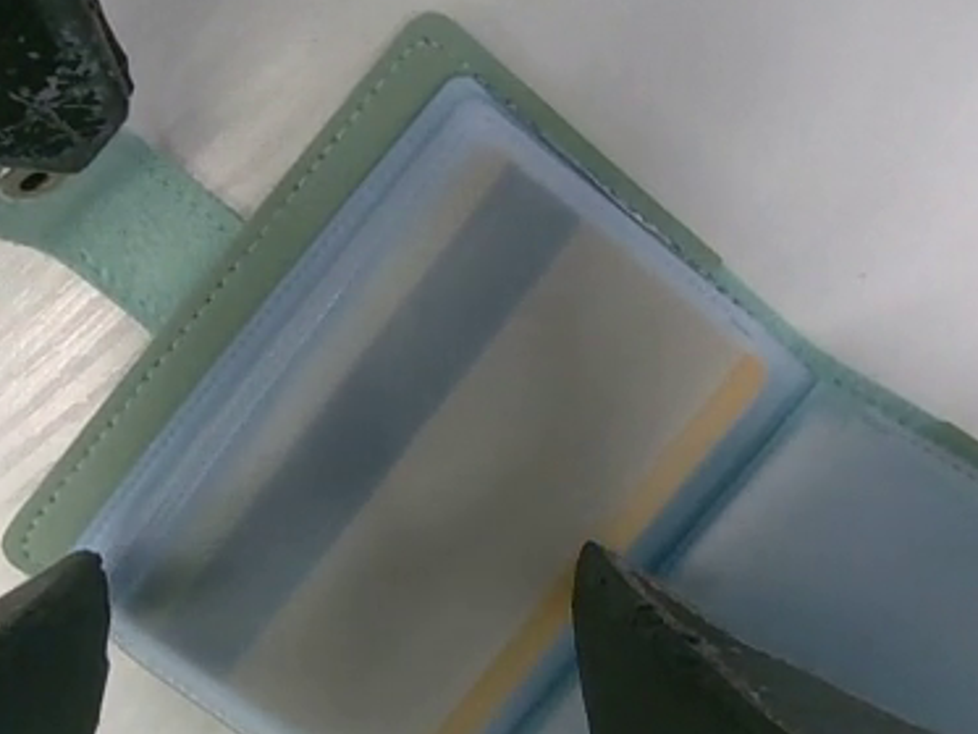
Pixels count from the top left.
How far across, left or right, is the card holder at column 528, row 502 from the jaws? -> right: 1.1 inches
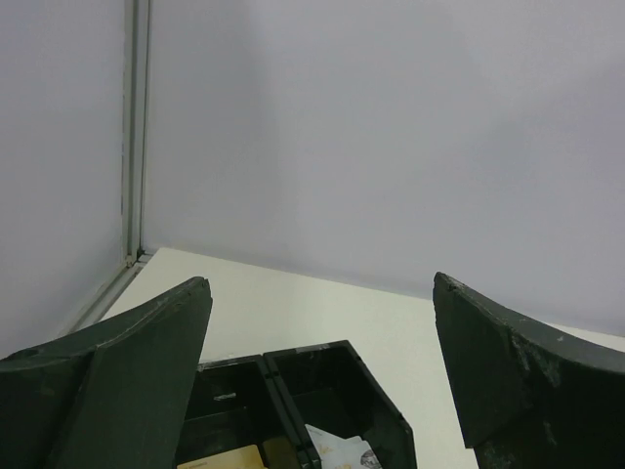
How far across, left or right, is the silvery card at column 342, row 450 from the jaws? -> right: 1.1 inches
